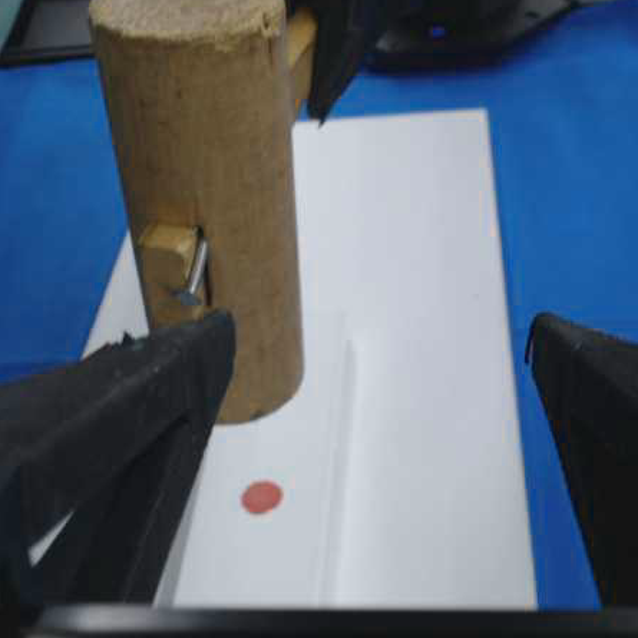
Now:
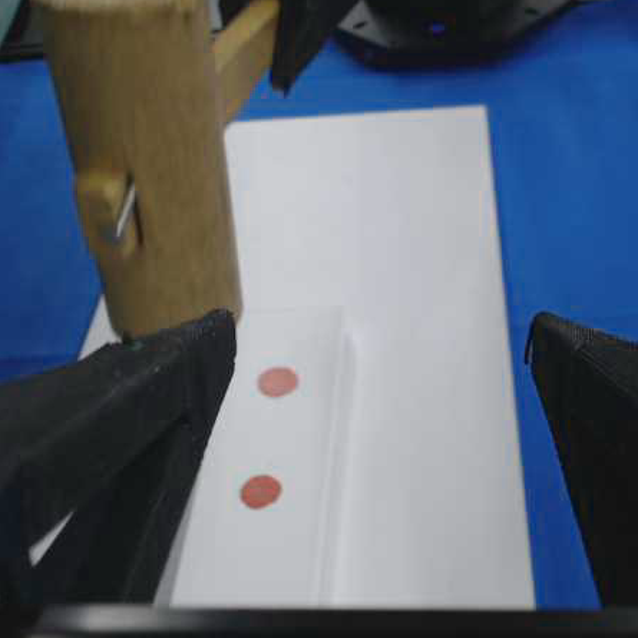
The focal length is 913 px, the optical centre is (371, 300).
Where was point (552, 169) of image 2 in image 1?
[552, 171]
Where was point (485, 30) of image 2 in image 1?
[485, 33]
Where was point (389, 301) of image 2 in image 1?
[390, 303]
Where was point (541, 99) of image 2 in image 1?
[541, 101]
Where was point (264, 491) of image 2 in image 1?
[265, 496]
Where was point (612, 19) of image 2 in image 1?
[612, 21]
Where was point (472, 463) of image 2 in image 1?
[473, 464]
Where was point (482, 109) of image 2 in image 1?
[482, 111]
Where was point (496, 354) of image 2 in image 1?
[497, 356]
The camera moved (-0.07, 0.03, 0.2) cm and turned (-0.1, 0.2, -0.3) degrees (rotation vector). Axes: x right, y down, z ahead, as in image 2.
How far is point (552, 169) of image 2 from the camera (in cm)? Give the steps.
In image 1: (552, 171)
Lens distortion: small
Corrected for the turn = (552, 171) rotated by (0.1, -0.2, 0.3) degrees = (549, 170)
Parallax in x = 549 - 552 = -3 px, too small to triangulate
Depth by eye ≈ 54.0 cm
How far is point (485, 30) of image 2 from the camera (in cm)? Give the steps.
In image 1: (485, 33)
Lens distortion: small
Corrected for the turn = (485, 33) rotated by (0.1, -0.2, 0.3) degrees = (483, 32)
Parallax in x = 483 - 485 = -2 px, too small to triangulate
Depth by eye ≈ 62.9 cm
